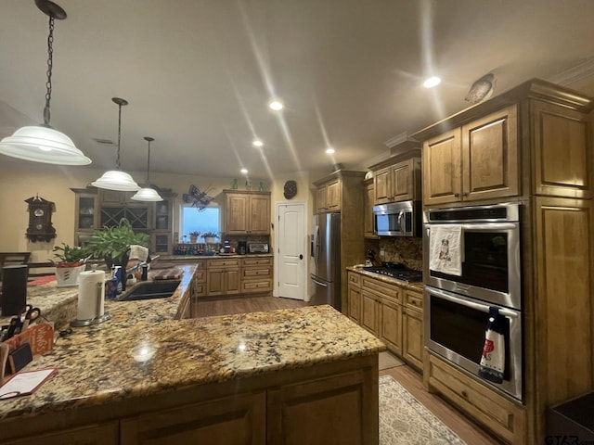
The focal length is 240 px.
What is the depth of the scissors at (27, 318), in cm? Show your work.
Opposite edges: (32, 304), (19, 333)
Real span across the view ~ 13.3 cm
Span in pixels = sqrt((32 - 19)**2 + (333 - 304)**2) = 32 px
Depth = focal length * real span / span in pixels = 240 * 13.3 / 32 = 99.8 cm
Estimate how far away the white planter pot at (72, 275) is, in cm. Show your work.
Opposite edges: (55, 269), (84, 269)
Real span across the view ~ 21.0 cm
Span in pixels = 84 - 55 = 29 px
Depth = focal length * real span / span in pixels = 240 * 21.0 / 29 = 173.8 cm
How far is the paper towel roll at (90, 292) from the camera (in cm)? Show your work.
Opposite edges: (91, 270), (89, 320)
Real span across the view ~ 27.5 cm
Span in pixels = sqrt((91 - 89)**2 + (320 - 270)**2) = 50 px
Depth = focal length * real span / span in pixels = 240 * 27.5 / 50 = 132.0 cm
